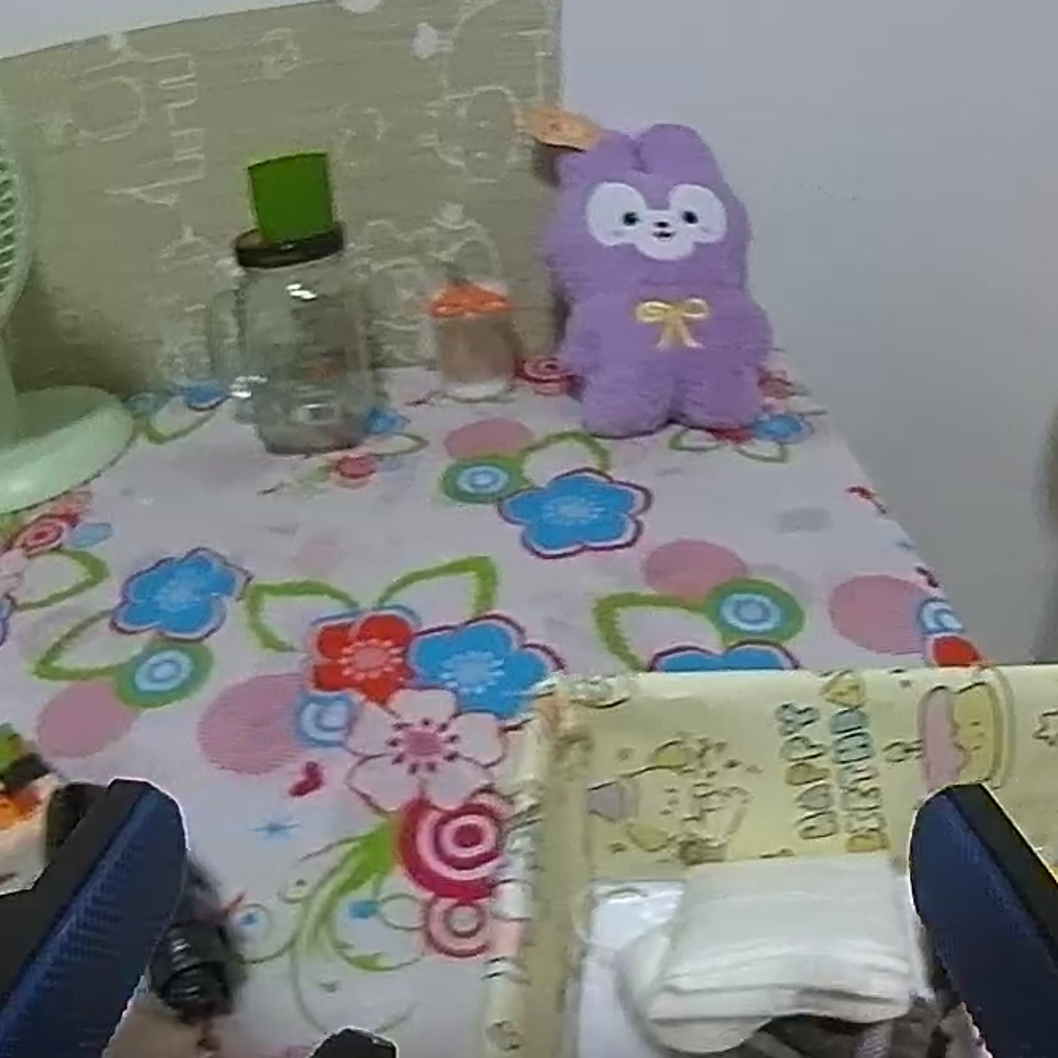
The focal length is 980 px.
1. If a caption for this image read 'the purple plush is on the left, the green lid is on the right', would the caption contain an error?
yes
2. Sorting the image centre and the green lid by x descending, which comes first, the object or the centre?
the centre
